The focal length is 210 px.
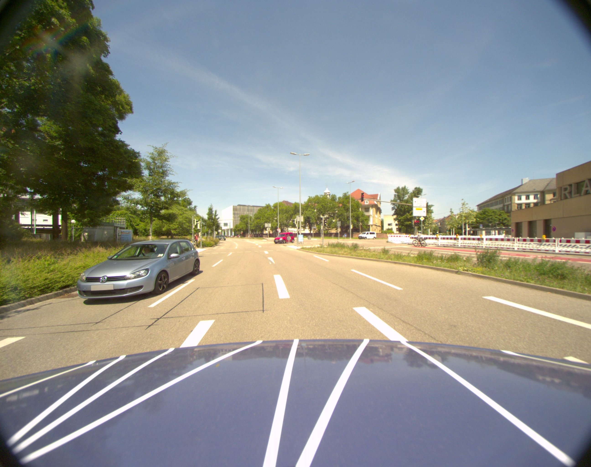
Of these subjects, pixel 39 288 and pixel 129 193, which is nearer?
pixel 39 288

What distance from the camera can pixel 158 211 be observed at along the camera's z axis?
39.4ft

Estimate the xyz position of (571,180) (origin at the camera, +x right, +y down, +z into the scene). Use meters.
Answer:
(26.37, -5.33, 19.95)

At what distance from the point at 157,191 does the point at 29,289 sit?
7859 millimetres

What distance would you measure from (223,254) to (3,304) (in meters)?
13.4

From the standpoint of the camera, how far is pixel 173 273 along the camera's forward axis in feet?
21.0

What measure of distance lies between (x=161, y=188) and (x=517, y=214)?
41731 millimetres

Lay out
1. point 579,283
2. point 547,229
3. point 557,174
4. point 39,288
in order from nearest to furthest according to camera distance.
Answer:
1. point 579,283
2. point 39,288
3. point 557,174
4. point 547,229

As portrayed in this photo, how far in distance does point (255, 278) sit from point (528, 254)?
1771cm

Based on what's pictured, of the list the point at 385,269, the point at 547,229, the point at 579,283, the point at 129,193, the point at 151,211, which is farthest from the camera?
the point at 547,229

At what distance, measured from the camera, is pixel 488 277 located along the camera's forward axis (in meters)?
6.33

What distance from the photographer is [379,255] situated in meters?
13.0

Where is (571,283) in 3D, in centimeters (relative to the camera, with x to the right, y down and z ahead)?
(675, 115, 509)

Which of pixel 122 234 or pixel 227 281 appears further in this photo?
pixel 122 234

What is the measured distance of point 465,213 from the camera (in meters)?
26.7

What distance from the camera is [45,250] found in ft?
46.2

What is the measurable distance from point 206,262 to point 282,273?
6.29 meters

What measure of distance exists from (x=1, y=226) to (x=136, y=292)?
963 inches

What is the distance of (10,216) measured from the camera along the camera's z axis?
1931 centimetres

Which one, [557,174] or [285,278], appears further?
[557,174]

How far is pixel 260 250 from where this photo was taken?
68.3 ft

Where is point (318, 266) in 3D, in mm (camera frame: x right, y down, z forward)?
(1101, 1516, 10355)

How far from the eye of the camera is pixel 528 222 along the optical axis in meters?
26.5
